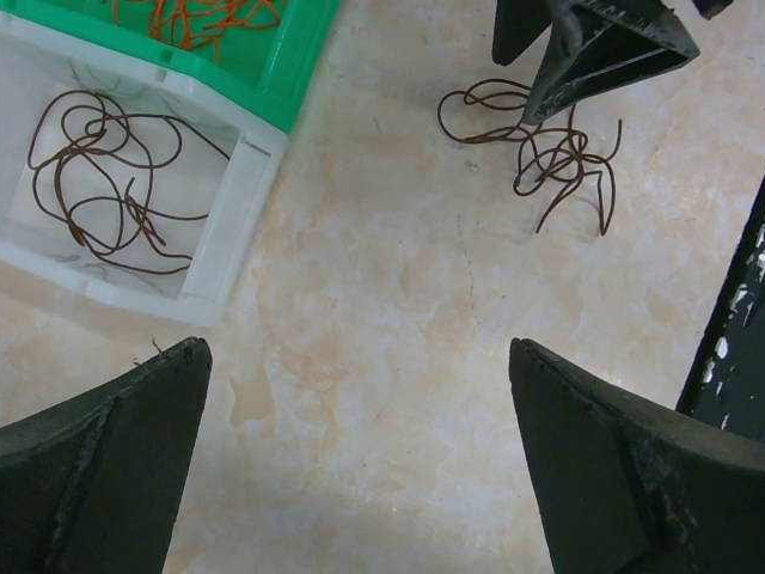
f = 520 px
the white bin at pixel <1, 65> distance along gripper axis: 21 cm
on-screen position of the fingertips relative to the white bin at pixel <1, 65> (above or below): below
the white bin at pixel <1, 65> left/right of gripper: left
